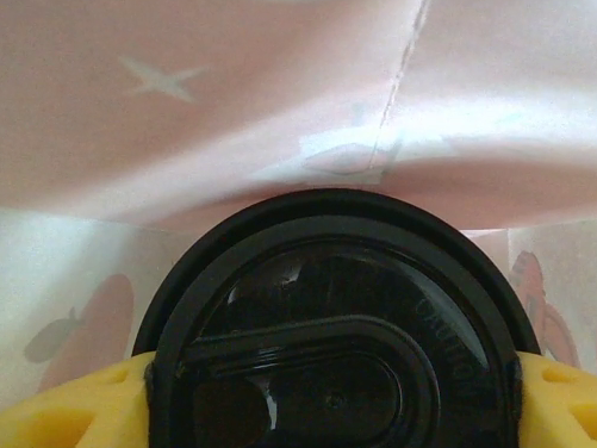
Input: Estimate how far from the lens the takeout coffee at (x=331, y=364) is. I need it in millimeters. Reply in plain English.
Output: It's roughly 85 millimetres from the lens.
Input: Please compute the straight-line distance between the surface at (x=281, y=385) and the takeout coffee at (x=331, y=364). I need it in millimeters. Reply in plain English.
Output: About 10 millimetres.
Input: Depth reading at the surface at (x=563, y=433) in millimeters? Reply in plain English.
Output: 64 millimetres, roughly.
